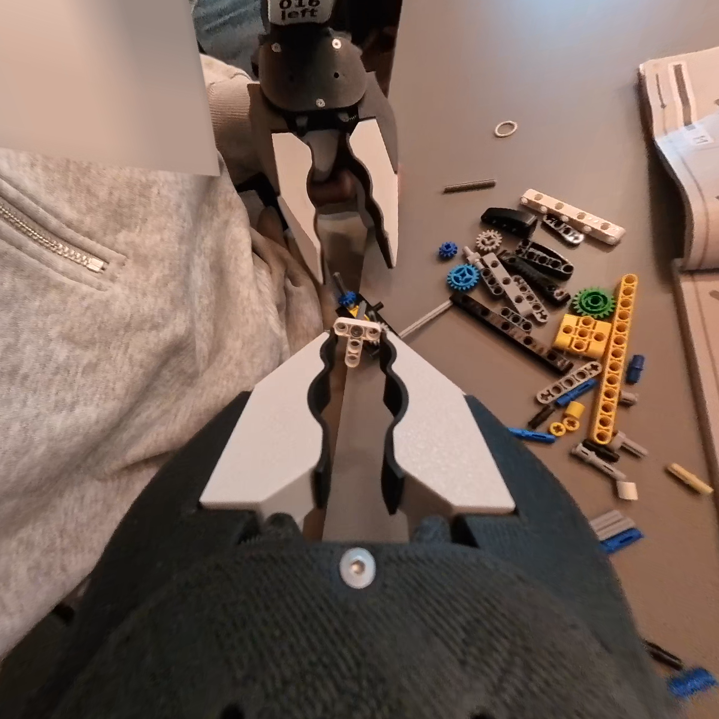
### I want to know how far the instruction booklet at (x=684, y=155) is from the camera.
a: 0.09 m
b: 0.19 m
b

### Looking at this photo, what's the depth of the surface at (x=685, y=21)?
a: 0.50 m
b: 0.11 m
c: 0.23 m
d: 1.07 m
c

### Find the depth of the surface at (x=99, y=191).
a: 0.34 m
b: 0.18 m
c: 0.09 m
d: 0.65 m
b

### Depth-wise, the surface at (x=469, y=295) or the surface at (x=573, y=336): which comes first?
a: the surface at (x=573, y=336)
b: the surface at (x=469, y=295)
a

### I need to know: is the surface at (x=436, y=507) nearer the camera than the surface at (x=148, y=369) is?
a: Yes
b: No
a

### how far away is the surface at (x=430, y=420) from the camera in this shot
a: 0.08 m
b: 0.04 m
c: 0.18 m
a

